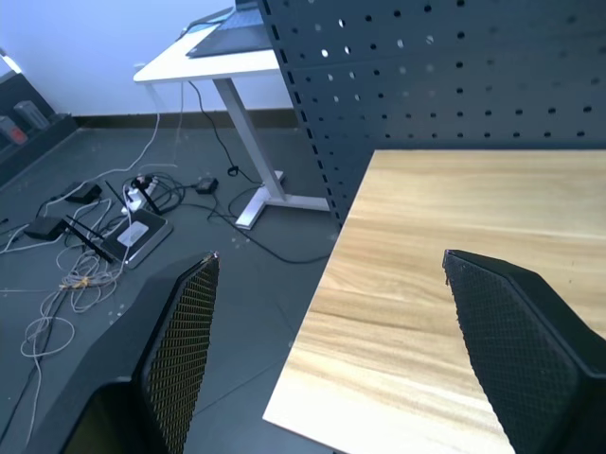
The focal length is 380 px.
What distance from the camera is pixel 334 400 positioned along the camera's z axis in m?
0.24

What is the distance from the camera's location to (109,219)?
1719mm

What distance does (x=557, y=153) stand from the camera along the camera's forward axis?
327 mm

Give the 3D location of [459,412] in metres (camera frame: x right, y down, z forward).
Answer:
(0.092, 0.109, 0.218)

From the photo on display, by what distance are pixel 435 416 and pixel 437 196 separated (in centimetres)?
19.1

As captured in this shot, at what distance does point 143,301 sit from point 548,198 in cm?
32.8

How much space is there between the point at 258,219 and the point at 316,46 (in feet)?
3.56

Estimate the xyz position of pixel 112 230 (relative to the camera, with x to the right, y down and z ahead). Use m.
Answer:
(-0.830, 0.007, 1.620)

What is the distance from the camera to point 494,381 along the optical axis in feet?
0.26

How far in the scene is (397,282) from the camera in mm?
296

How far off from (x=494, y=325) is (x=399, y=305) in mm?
209

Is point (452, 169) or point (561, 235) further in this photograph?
point (452, 169)

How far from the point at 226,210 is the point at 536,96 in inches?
52.40

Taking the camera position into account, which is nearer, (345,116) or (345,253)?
(345,253)

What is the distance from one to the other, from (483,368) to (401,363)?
0.18m

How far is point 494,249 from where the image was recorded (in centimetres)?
28.8

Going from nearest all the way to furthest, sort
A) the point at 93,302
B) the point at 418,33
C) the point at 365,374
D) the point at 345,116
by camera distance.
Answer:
the point at 365,374 → the point at 418,33 → the point at 345,116 → the point at 93,302

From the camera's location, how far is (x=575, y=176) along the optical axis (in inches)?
12.07

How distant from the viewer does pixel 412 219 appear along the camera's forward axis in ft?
1.09

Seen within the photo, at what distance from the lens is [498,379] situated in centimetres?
7.7

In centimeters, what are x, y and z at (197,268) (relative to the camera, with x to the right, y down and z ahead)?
(-2.5, 0.9, 8.7)

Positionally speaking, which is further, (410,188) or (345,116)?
(345,116)

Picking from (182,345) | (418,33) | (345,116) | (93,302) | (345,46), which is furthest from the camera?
(93,302)
